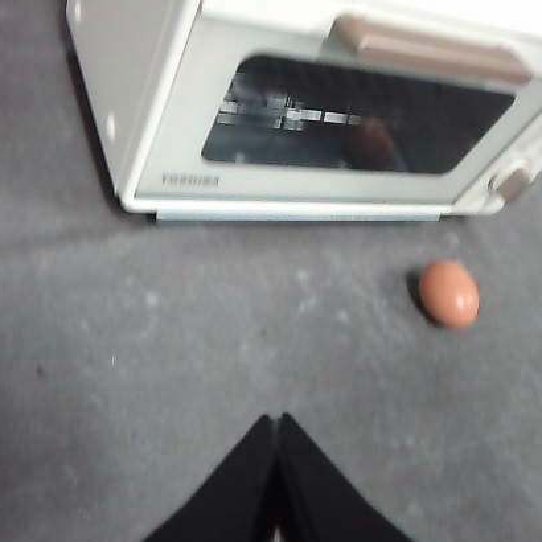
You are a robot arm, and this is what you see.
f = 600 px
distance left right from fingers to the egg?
right by 0.137 meters

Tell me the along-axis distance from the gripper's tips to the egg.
around 0.344 meters

